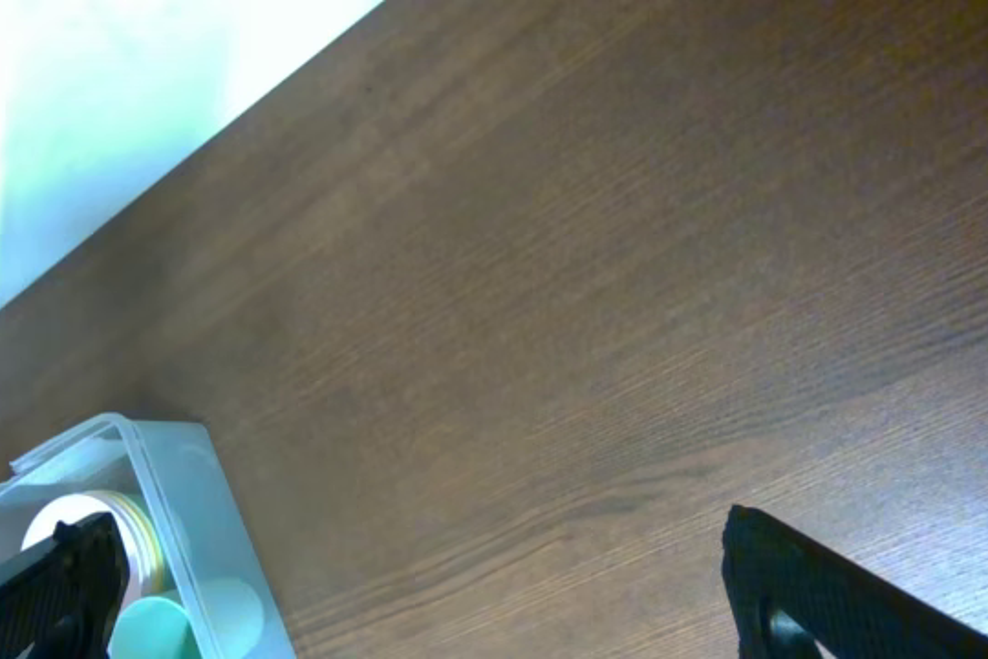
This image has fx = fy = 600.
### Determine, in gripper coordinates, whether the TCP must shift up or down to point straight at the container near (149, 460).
Down.

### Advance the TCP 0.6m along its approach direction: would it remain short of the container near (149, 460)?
No.

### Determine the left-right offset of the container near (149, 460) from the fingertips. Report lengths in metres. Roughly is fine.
Left: 0.18m.

